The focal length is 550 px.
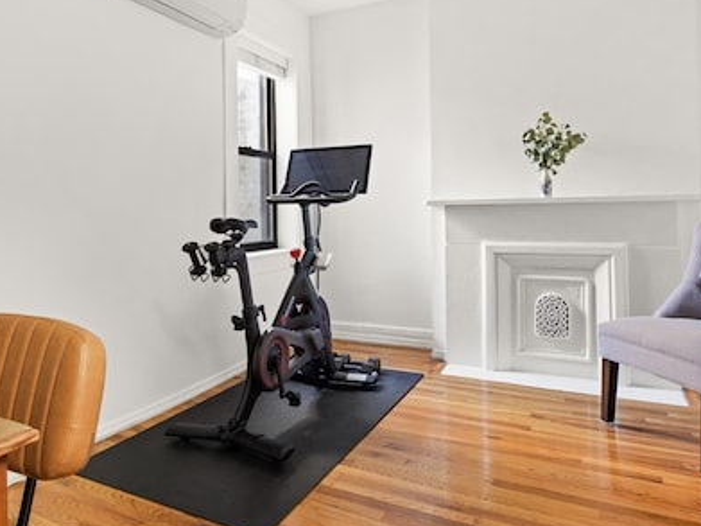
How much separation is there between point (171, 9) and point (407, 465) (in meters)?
2.50

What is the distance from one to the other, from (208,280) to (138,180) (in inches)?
31.0

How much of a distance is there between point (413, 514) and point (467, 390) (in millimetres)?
1422

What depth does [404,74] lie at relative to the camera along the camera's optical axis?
418 centimetres

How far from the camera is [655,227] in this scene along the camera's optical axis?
131 inches

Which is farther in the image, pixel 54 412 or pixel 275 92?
pixel 275 92

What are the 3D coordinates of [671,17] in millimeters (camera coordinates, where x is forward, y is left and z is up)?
(3398, -1883, 1466)

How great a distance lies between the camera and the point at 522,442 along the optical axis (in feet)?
8.46

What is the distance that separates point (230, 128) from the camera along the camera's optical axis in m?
3.42

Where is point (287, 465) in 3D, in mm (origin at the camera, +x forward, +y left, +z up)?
(2275, 264, -815)

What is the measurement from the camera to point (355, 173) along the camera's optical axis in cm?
315

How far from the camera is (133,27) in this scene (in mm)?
2626

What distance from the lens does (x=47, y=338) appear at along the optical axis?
1.07 metres

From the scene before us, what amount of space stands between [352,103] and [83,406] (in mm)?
3722

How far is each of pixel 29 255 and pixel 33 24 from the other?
966mm

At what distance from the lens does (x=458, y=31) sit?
3.82 m

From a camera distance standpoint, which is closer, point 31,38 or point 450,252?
point 31,38

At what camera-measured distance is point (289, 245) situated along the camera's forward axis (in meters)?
4.30

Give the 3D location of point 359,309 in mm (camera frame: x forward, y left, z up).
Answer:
(4489, -53, -364)

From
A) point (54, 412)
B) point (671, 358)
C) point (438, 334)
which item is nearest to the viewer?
point (54, 412)

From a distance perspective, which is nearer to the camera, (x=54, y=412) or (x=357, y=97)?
(x=54, y=412)

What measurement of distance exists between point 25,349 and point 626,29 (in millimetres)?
3716

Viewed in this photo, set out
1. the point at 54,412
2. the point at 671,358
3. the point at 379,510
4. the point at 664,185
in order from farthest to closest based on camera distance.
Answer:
the point at 664,185 → the point at 671,358 → the point at 379,510 → the point at 54,412
